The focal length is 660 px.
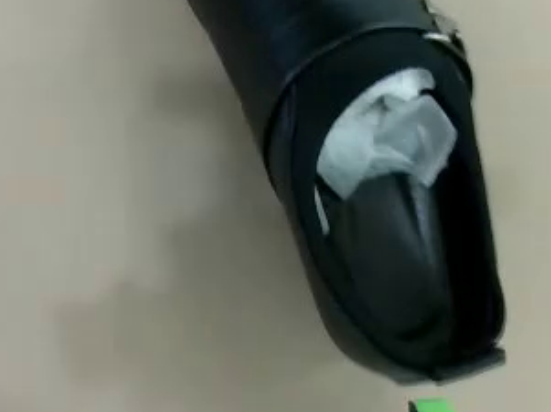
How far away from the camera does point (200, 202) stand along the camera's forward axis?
0.955 ft

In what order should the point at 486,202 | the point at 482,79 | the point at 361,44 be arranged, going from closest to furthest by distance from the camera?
the point at 361,44
the point at 486,202
the point at 482,79

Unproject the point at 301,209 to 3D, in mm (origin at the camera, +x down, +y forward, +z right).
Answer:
(1, 214, 8)

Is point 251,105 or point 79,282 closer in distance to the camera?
point 251,105

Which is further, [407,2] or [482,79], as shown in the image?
[482,79]

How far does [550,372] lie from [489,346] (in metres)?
0.125

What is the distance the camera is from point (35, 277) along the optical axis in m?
0.282

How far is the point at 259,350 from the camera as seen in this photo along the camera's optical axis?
0.300m

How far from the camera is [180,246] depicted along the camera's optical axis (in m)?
0.291

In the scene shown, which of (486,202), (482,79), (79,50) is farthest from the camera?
(482,79)

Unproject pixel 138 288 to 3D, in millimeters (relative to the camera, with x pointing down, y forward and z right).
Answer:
(36, 290, -61)

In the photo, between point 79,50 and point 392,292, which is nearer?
point 392,292

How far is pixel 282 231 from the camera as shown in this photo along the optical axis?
0.978 feet

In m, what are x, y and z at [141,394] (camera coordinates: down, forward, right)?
(0.087, 0.293, -0.061)

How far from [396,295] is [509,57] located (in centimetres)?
15.5

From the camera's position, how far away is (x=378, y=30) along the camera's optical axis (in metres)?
0.205

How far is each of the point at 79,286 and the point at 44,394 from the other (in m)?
0.055

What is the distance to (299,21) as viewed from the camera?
21.3cm

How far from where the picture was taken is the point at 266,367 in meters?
0.301

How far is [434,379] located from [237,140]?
133 millimetres

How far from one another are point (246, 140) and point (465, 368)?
0.135m

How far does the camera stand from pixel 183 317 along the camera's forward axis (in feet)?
0.964

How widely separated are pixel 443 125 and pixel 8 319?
0.204 metres
